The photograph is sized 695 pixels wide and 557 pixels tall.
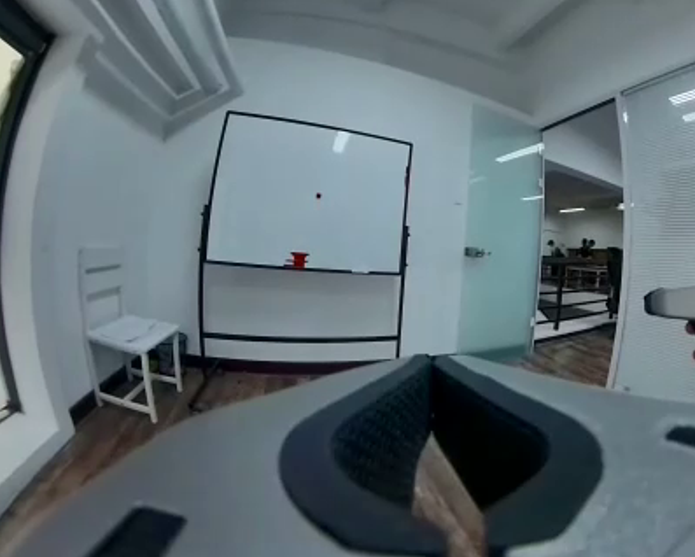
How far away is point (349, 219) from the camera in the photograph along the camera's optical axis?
1.660 metres

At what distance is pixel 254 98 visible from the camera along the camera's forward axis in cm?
178.3

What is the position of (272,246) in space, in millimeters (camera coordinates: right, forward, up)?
(-454, 1634, 184)

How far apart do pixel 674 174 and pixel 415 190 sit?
78.10 inches

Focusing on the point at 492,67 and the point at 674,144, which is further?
the point at 492,67

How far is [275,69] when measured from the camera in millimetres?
1765

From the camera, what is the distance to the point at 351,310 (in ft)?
6.768

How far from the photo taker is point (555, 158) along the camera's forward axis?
2.181 meters

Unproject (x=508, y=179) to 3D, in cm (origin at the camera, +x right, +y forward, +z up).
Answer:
(146.5, 201.9, 90.6)

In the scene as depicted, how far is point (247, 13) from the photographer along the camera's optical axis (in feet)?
5.739

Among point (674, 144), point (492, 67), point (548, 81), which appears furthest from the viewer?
point (492, 67)

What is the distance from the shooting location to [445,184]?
6.542ft

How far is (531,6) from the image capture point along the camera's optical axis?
133.1 centimetres

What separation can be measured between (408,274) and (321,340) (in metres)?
0.826

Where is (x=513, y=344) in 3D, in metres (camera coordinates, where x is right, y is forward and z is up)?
(1.535, 2.211, -0.699)

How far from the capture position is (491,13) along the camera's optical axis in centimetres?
167.2

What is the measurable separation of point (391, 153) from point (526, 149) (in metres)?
1.563

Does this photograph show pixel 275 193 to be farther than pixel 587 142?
No

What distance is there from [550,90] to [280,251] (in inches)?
119.11

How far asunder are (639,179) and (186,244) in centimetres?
334.2

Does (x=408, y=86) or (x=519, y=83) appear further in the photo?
(x=519, y=83)

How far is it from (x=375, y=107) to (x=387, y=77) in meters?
0.332

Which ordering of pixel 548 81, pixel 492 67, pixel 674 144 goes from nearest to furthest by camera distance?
pixel 674 144 → pixel 548 81 → pixel 492 67
